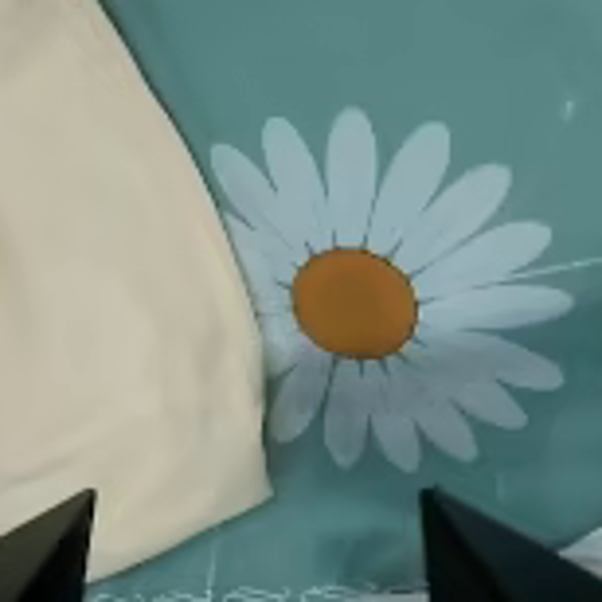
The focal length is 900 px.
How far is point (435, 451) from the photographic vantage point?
1.012 feet

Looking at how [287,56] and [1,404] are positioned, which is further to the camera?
[1,404]

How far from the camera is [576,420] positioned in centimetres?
28.8

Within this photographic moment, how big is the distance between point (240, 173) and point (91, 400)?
11.2cm

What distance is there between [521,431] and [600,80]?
115 millimetres

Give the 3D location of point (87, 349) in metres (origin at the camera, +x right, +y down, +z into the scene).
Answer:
(-0.078, 0.018, 0.324)

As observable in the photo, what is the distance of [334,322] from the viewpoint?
29.4cm

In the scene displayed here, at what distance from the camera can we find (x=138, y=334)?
0.310 m

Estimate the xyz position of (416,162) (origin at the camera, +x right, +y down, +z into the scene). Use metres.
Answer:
(0.033, -0.040, 0.261)

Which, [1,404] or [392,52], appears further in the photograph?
[1,404]

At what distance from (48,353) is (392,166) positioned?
151 millimetres

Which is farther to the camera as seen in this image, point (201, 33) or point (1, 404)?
point (1, 404)

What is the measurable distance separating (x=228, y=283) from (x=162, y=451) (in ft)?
0.250

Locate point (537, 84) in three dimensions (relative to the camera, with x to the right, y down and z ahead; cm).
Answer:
(6.2, -5.7, 24.2)

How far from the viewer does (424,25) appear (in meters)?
0.241

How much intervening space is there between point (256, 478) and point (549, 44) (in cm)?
17.8

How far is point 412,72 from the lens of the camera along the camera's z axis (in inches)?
9.77

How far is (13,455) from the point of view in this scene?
36.5 cm

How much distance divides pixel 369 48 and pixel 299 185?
0.048m

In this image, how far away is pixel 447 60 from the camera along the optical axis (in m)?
0.244

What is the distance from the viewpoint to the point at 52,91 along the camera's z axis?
27.9cm
